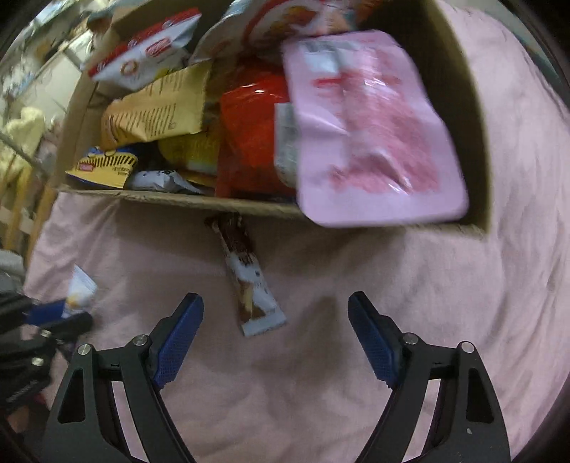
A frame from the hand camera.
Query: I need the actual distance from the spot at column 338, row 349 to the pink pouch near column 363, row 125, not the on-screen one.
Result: 13.1 cm
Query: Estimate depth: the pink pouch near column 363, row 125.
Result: 7.6 cm
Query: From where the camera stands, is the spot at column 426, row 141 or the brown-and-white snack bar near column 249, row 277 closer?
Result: the spot at column 426, row 141
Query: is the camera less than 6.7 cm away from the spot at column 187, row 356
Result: no
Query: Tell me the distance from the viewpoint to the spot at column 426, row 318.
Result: 12.1 cm
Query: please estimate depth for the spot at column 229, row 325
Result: 14.4 cm
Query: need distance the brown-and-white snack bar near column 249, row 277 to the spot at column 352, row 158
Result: 10.2 cm
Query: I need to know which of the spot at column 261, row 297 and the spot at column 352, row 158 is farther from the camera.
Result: the spot at column 261, row 297
